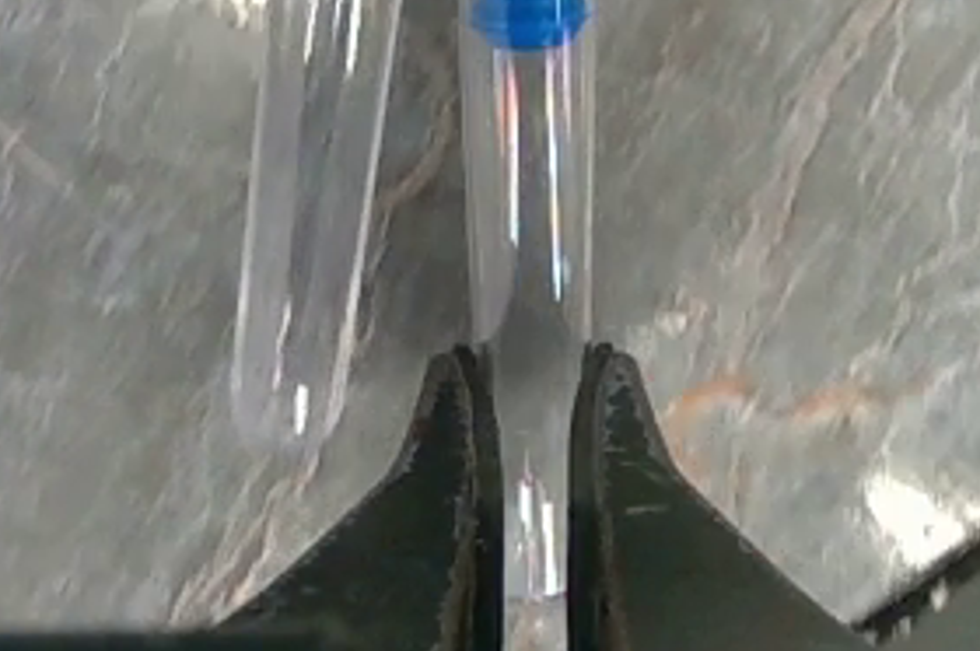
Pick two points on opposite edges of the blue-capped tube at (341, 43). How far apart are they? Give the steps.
Physical span ≈ 1.3 cm
Opposite edges: (268, 35), (393, 50)
Apparent span = √((393 - 268)² + (50 - 35)²) = 126 px
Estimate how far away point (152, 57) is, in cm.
14.0
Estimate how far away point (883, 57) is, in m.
0.143
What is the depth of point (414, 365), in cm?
15.7
